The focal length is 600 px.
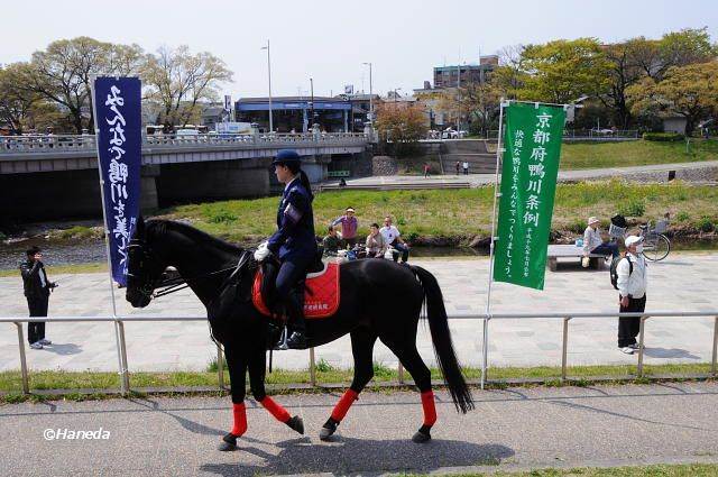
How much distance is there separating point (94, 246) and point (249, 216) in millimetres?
8328

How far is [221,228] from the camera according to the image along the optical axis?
30.6m

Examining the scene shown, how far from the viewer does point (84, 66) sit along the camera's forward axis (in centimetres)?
5500

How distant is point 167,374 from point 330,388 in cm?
243

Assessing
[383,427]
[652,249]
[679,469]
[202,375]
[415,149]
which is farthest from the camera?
[415,149]

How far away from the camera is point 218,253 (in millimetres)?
6344

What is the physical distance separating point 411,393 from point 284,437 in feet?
5.99

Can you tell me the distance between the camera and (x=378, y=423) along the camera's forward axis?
21.7 ft

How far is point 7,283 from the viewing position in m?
17.9

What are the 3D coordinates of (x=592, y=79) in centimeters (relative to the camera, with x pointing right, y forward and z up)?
(2377, 6106, 1619)

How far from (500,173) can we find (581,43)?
60.7 metres

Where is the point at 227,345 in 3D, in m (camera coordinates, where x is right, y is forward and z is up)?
(-1.34, 6.13, -1.09)

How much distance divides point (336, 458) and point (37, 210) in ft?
140

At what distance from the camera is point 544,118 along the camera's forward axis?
734cm

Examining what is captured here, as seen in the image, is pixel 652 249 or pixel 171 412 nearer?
pixel 171 412

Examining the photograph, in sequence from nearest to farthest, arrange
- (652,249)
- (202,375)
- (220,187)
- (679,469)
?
(679,469) < (202,375) < (652,249) < (220,187)

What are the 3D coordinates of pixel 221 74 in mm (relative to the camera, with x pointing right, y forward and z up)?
(-15322, 67000, 18261)

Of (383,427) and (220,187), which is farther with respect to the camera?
(220,187)

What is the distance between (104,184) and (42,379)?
271 centimetres

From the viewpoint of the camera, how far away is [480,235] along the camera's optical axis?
2634 centimetres

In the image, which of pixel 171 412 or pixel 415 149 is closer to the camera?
pixel 171 412

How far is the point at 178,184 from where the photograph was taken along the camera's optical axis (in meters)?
53.3

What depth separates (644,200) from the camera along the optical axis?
3256 centimetres
